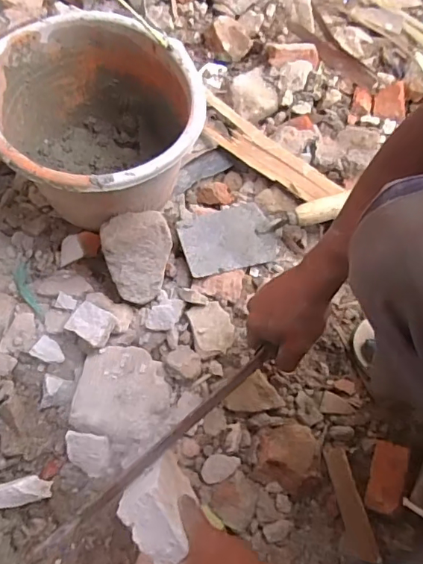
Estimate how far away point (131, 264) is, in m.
0.62
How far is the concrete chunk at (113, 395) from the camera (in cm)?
59.2
